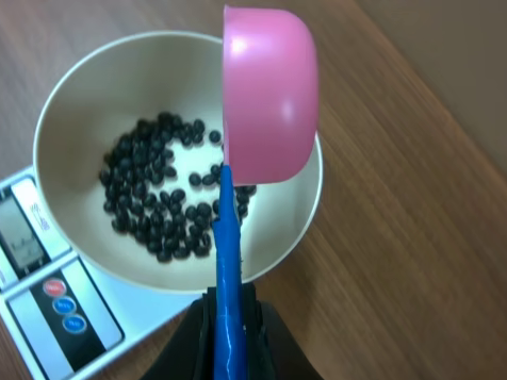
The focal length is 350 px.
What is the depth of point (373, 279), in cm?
31.0
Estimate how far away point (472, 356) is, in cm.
30.6
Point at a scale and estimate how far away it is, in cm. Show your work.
Pixel: (78, 315)
Edges: (6, 179), (126, 351)
Span in the image = sqrt((126 - 6)^2 + (351 - 179)^2) = 210 px
True span ≈ 15.3 cm
Distance from the camera = focal length * true span / span in the image = 350 * 15.3 / 210 = 25.5 cm
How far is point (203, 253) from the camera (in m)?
0.244
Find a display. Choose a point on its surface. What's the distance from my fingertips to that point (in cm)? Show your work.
Where the fingertips would meet: at (233, 317), depth ≈ 9.5 cm
Display: at (16, 232), depth ≈ 24.6 cm
Ahead = object depth - fingertip depth = 24.6 - 9.5 = 15.1 cm
Right of the fingertips ≈ -15.6 cm
Down from the fingertips ≈ -0.5 cm
Distance = sqrt(ahead^2 + right^2 + down^2) = sqrt(15.1^2 + (-15.6)^2 + (-0.5)^2) = 21.7 cm
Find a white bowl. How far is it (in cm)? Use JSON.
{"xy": [150, 73], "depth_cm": 24.3}
